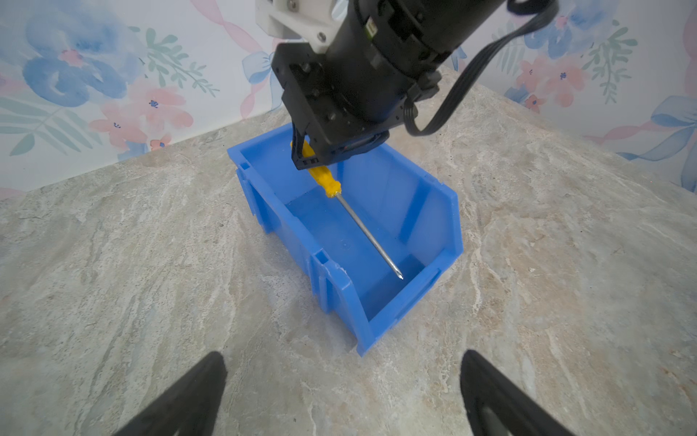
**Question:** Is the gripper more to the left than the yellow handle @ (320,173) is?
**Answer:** no

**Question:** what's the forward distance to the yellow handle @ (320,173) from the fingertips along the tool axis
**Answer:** 167 mm

